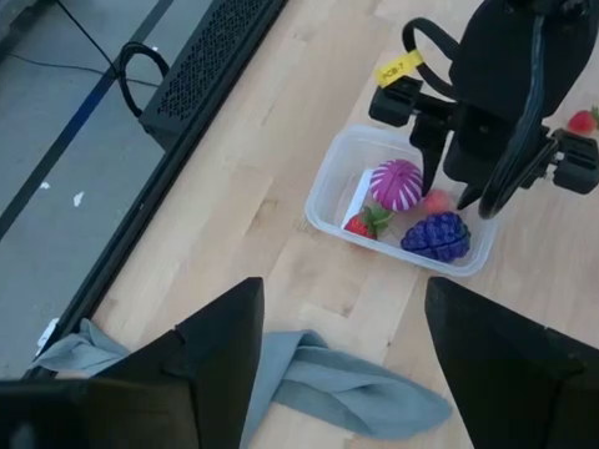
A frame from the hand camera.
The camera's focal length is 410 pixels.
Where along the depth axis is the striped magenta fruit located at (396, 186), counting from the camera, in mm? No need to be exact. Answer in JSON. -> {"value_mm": 400}
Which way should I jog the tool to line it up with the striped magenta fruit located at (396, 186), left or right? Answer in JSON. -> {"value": "right"}
